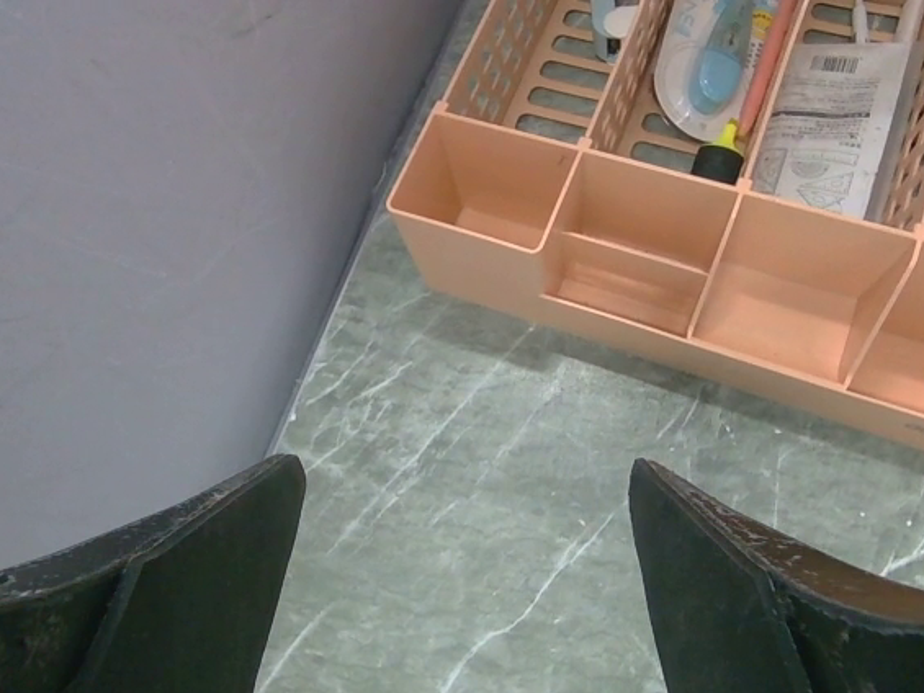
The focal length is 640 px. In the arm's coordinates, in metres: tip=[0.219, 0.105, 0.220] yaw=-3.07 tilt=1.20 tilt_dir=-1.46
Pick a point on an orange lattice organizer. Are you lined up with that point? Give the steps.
Orange lattice organizer: at (867, 326)
Where the gripper would land, going straight down: (535, 554)
Error right in the image ≈ 0.165 m
Error up in the image ≈ 0.102 m
Image right, in the arm's axes = (cos(yaw), sin(yaw)) = (cos(-3.07), sin(-3.07)) = (-0.997, -0.072)
Image up, in the arm's axes = (-sin(yaw), cos(yaw)) = (0.072, -0.997)
Move = error right × image right + error up × image up = 0.165 × (-0.997, -0.072) + 0.102 × (0.072, -0.997) = (-0.157, -0.114) m
Target = tip + move = (0.219, 0.105) + (-0.157, -0.114) = (0.062, -0.009) m
Length of the move = √((-0.157)² + (-0.114)²) = 0.194 m
Lined up (within 0.02 m)? 0.194 ≥ 0.02, so no
